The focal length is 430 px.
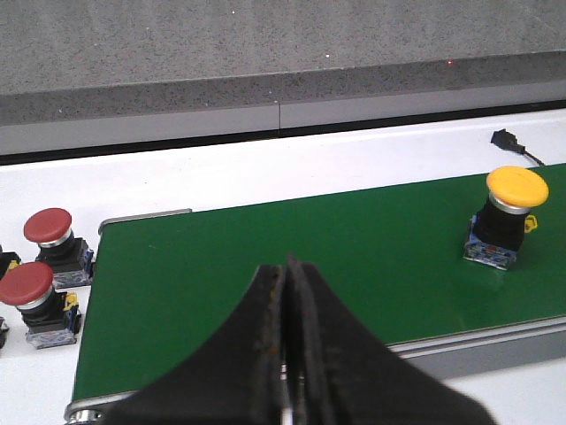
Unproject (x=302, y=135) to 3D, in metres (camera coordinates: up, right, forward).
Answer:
(0.076, 0.025, 0.578)

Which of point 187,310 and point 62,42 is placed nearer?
point 187,310

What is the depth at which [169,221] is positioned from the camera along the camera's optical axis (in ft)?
1.228

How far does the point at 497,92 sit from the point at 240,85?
1.126 feet

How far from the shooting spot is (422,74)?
53.6 cm

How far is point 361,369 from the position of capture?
68 millimetres

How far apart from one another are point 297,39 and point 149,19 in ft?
0.727

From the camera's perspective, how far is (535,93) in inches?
23.37

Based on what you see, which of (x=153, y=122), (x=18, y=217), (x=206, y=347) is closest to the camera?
(x=206, y=347)

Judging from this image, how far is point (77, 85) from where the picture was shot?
490 millimetres

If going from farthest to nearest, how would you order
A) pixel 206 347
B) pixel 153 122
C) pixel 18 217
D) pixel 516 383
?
pixel 153 122
pixel 18 217
pixel 516 383
pixel 206 347

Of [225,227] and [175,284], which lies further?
[225,227]

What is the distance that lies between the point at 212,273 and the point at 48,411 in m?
0.157

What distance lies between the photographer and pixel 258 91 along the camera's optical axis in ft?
1.708

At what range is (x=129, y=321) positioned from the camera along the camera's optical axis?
0.307 meters

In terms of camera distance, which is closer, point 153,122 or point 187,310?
point 187,310

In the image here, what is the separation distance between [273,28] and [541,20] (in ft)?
1.216

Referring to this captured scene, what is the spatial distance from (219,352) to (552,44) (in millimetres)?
627

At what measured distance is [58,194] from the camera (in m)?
0.501

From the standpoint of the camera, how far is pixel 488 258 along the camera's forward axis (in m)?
0.331

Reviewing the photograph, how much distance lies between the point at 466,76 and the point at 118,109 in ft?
1.405

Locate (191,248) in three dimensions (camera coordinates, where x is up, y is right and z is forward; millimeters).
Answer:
(-45, -75, 353)

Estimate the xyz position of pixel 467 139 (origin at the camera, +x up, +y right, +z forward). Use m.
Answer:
(0.069, 0.236, 0.560)
